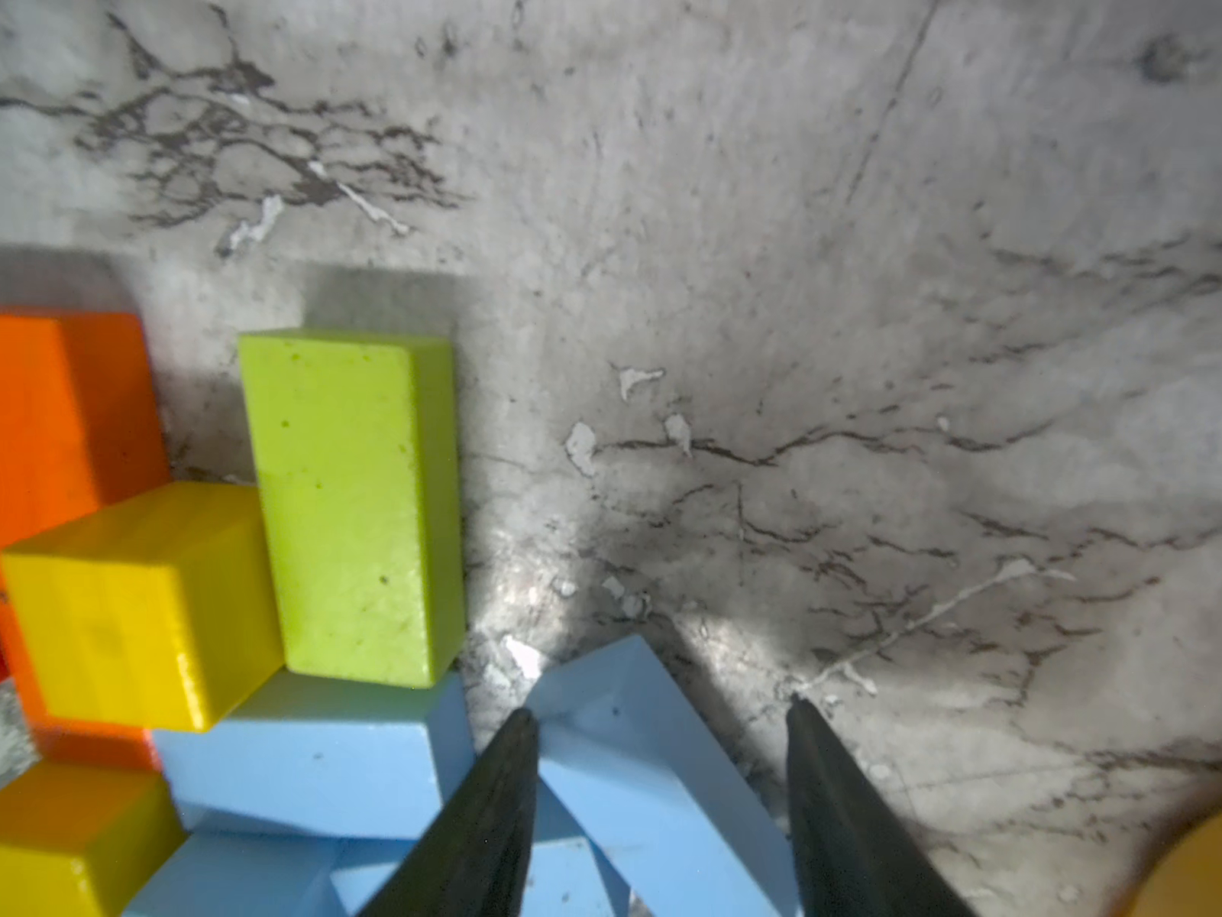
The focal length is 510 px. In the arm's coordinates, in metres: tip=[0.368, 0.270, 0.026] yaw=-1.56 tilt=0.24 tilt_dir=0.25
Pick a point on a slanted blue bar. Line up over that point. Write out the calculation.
Slanted blue bar: at (648, 770)
Spot straight below the gripper: (669, 737)
Offset right in the image ~ -0.003 m
Offset up in the image ~ -0.003 m
Image right, in the arm's axes = (cos(yaw), sin(yaw)) = (cos(-1.56), sin(-1.56)) = (0.011, -1.000)
Image up, in the arm's axes = (-sin(yaw), cos(yaw)) = (1.000, 0.011)
Move = offset right * image right + offset up * image up = -0.003 * (0.011, -1.000) + (-0.003) * (1.000, 0.011) = (-0.003, 0.003) m
New position = tip + move = (0.368, 0.270) + (-0.003, 0.003) = (0.365, 0.273) m
Length of the move = sqrt((-0.003)**2 + 0.003**2) = 0.004 m
Lined up to begin with (within 0.02 m)? 0.004 < 0.02, so yes
